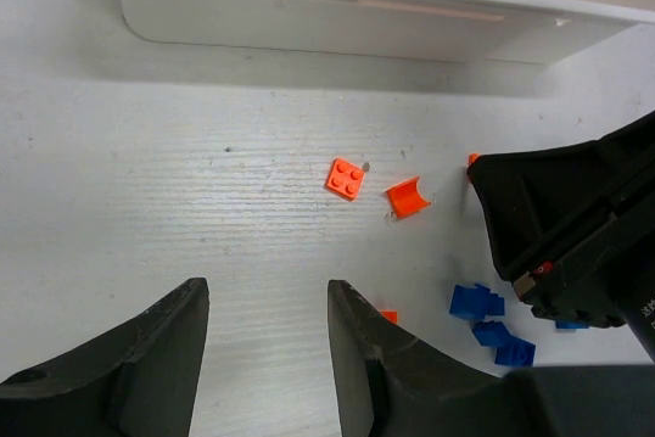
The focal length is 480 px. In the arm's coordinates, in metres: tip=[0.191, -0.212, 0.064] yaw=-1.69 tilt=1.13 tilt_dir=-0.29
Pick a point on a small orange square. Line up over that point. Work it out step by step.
Small orange square: pixel (345, 179)
Spot straight below the gripper: (232, 304)
Error right in the image: about 0.054 m
Error up in the image: about 0.061 m
Image right, in the arm's axes = (cos(yaw), sin(yaw)) = (cos(-1.69), sin(-1.69)) = (-0.119, -0.993)
Image up, in the arm's axes = (-sin(yaw), cos(yaw)) = (0.993, -0.119)
Move = error right * image right + error up * image up = 0.054 * (-0.119, -0.993) + 0.061 * (0.993, -0.119) = (0.054, -0.061) m
Goal = tip + move = (0.191, -0.212) + (0.054, -0.061) = (0.245, -0.273) m
Distance to move = sqrt(0.054^2 + (-0.061)^2) = 0.081 m
Already lined up (within 0.02 m)? 0.081 >= 0.02, so no
